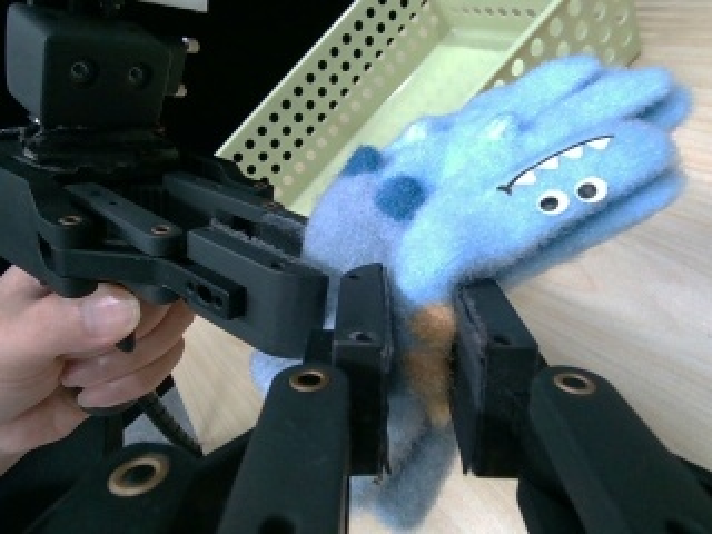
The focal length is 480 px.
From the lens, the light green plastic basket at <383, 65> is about 16.9 inches away.
